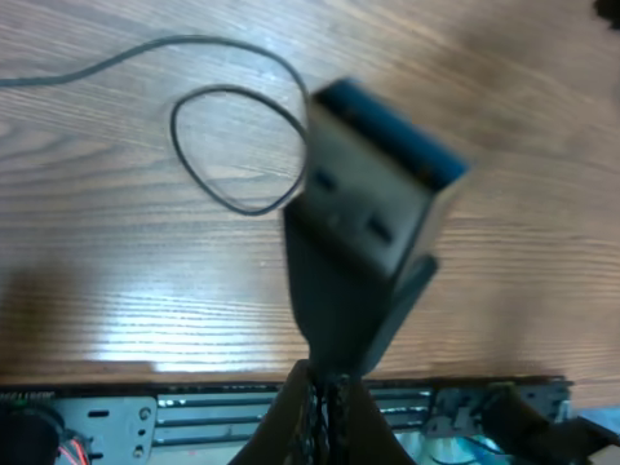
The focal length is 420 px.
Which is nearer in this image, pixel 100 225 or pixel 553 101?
pixel 100 225

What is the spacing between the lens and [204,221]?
0.363 metres

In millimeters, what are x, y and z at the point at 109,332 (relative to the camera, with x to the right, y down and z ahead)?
(-169, 85, 361)

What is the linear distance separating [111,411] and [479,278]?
399 millimetres

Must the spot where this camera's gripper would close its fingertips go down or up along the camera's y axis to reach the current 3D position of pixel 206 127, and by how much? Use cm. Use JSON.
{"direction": "up", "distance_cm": 11.9}

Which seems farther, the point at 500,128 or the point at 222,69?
the point at 500,128

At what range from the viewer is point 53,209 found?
1.063 feet

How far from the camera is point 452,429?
49.9 cm

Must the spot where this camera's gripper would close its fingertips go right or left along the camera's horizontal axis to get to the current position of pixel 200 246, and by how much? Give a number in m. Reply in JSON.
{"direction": "left", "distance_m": 0.098}

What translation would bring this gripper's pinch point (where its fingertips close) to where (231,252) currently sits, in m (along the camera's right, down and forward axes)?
(-0.073, -0.016, 0.283)

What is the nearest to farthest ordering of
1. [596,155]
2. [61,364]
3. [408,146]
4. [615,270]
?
[408,146] → [61,364] → [596,155] → [615,270]

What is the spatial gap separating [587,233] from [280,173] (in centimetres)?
42.0

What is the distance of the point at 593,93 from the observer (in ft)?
1.536

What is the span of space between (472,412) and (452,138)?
0.327 meters

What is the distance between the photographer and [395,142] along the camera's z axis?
0.065 meters

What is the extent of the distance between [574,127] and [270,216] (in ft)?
1.220

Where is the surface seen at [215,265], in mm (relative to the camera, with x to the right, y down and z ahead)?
(-84, 29, 376)

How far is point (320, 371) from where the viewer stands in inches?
3.46

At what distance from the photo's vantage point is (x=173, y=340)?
38.2 cm

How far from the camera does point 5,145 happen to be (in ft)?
0.995

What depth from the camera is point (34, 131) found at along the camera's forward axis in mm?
306

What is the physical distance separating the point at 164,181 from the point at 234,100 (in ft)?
0.285

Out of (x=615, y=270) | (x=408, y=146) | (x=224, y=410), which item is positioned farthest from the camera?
(x=615, y=270)

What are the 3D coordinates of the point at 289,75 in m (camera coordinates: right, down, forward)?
(-0.017, -0.132, 0.354)

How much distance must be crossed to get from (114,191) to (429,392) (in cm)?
39.4

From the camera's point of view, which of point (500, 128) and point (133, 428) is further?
point (500, 128)

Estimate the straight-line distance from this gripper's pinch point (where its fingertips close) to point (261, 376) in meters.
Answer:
0.349
